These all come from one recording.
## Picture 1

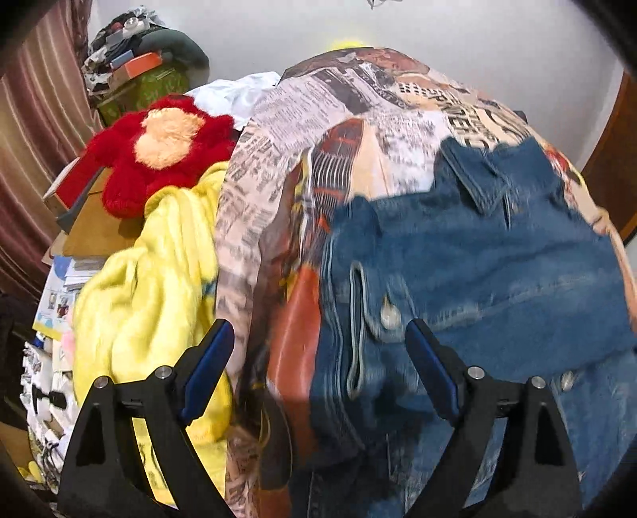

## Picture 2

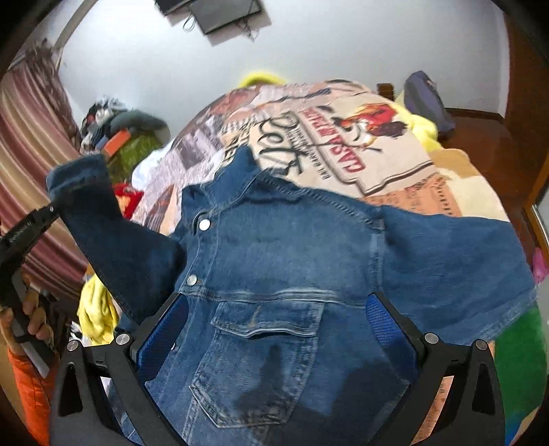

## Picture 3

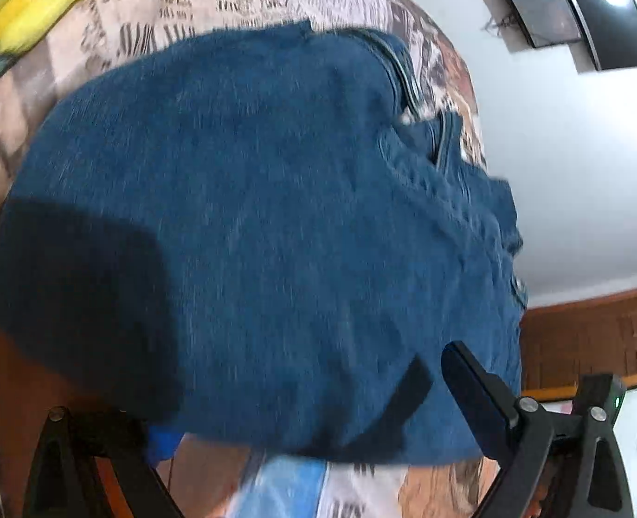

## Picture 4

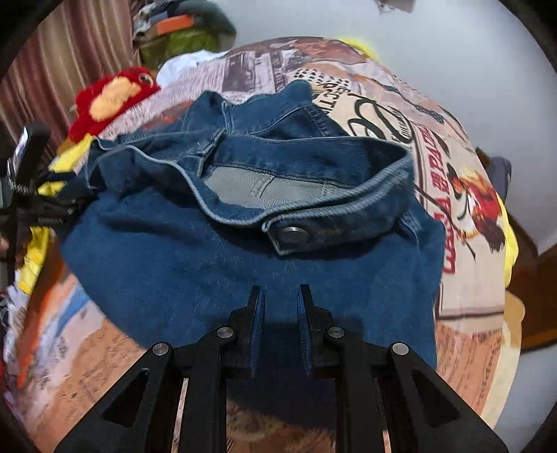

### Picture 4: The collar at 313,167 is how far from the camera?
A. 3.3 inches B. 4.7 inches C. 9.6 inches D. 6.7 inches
D

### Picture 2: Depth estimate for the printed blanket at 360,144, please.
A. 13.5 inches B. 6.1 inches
A

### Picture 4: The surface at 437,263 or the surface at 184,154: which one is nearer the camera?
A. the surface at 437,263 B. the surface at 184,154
A

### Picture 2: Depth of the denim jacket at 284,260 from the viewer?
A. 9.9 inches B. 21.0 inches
A

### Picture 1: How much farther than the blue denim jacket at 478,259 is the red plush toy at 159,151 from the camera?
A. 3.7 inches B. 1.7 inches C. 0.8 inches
A

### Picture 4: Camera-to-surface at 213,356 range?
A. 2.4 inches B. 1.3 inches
A

